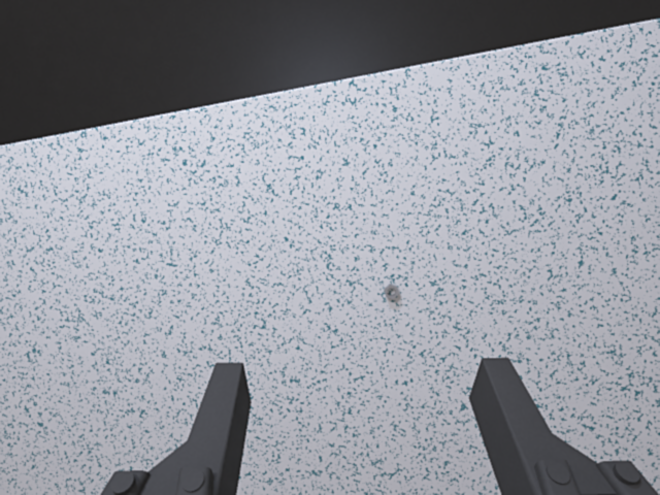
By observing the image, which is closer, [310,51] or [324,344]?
[324,344]

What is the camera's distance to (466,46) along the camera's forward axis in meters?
1.25

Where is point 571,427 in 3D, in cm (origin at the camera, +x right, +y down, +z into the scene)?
(23.3, 17.3, 39.0)

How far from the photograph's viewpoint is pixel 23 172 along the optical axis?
428 millimetres

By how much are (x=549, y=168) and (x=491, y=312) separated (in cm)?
14.5

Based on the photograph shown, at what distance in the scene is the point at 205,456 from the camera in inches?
3.71

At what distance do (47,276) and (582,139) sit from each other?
551 mm

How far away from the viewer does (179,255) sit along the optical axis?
0.42 m

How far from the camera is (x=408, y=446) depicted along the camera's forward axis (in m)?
0.41

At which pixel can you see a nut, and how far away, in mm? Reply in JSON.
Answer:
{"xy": [394, 295], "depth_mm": 391}

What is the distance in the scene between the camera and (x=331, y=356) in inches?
16.11

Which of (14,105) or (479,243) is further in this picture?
(14,105)

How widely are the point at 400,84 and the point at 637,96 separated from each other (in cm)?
21.1

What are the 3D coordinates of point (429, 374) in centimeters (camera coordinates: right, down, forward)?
(9.8, 12.6, 40.0)

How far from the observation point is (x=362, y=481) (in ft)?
1.36

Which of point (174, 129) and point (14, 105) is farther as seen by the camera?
point (14, 105)

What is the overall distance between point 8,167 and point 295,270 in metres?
0.33

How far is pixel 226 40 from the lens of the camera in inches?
52.14
